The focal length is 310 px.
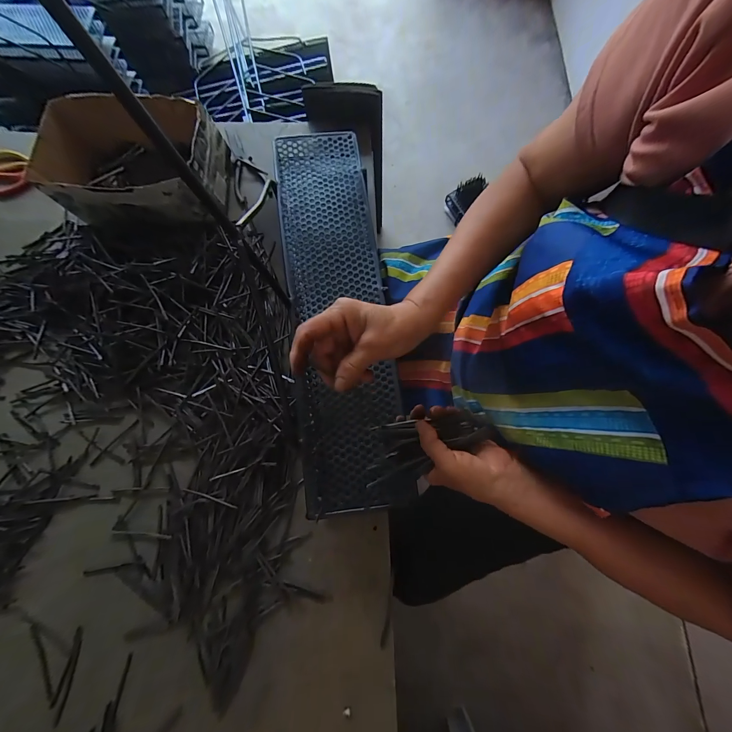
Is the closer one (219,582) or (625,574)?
(625,574)

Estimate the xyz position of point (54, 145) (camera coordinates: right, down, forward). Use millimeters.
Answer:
(-574, -407, 569)

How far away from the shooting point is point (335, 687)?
1.372ft

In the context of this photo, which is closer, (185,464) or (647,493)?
(647,493)

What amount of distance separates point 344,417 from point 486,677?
3.363 ft

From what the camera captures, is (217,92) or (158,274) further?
(217,92)

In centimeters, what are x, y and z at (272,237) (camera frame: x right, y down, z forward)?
(-17.7, -24.2, 58.0)

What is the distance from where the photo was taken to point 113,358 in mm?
516

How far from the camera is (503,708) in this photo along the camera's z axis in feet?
2.80

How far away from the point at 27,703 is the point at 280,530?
0.41 m

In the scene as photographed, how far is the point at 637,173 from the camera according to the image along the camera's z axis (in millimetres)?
198

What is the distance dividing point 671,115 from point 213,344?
1.844 ft

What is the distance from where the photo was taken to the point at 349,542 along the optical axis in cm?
46.3

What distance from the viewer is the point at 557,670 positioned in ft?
2.93

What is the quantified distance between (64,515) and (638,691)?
4.620 feet

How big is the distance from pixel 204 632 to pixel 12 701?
275mm

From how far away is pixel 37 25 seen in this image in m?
1.03

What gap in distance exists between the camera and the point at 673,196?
184 millimetres

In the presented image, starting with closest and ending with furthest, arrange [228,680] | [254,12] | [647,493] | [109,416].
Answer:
[647,493] < [228,680] < [109,416] < [254,12]

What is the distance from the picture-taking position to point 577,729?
818mm

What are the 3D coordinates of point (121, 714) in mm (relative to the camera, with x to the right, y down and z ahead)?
(-328, 468, 414)

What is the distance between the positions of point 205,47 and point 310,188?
170.8cm

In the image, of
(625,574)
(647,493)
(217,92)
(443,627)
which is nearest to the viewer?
(647,493)
